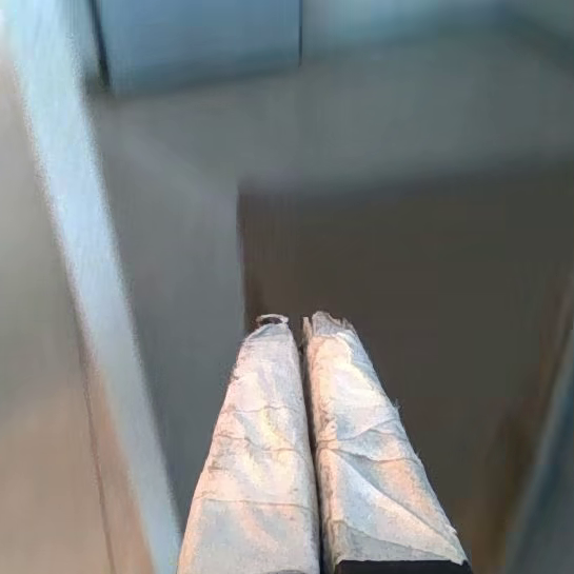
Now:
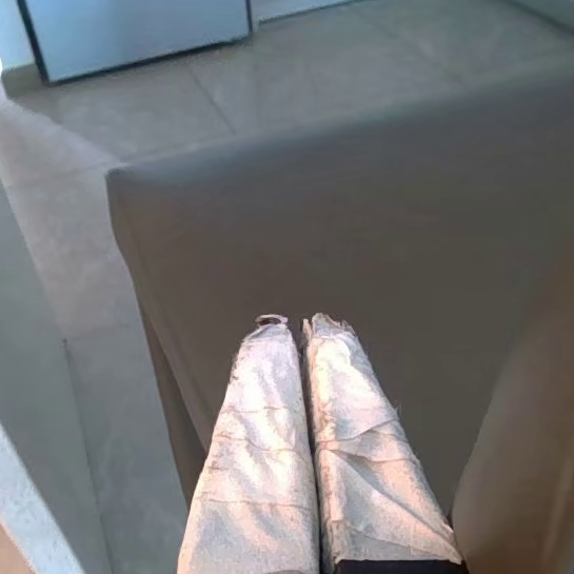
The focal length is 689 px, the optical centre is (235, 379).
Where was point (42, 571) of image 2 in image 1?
[140, 490]
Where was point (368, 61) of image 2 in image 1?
[412, 95]
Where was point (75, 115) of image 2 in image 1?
[138, 124]
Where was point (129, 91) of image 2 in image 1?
[188, 105]
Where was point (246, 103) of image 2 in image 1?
[298, 125]
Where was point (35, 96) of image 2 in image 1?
[100, 104]
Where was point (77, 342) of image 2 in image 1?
[142, 323]
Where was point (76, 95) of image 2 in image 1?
[138, 106]
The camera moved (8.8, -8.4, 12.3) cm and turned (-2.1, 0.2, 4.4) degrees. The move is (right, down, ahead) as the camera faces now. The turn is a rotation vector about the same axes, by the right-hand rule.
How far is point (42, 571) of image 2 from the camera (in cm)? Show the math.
Match in image 1: (140, 490)
Lens distortion: small
Corrected for the turn = (140, 490) rotated by (2.1, -0.2, -4.4) degrees = (146, 471)
Parallax in x = 146 - 42 = 104 px
Pixels from centre = 146 - 235 = -89 px
Depth = (focal length * move right - pixels from centre * move ahead) / parallax = (689 * 8.8 - (-89) * 12.3) / 104 = (6063.2 - (-1094.7)) / 104 = 7157.9 / 104 = 68.8 cm
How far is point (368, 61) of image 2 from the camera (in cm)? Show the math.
Match in image 1: (412, 95)
Lens distortion: small
Corrected for the turn = (412, 95) rotated by (2.1, -0.2, -4.4) degrees = (389, 52)
Parallax in x = 389 - 368 = 21 px
Pixels from centre = 389 - 235 = 154 px
Depth = (focal length * move right - pixels from centre * move ahead) / parallax = (689 * 8.8 - 154 * 12.3) / 21 = (6063.2 - 1894.2) / 21 = 4169 / 21 = 198.5 cm
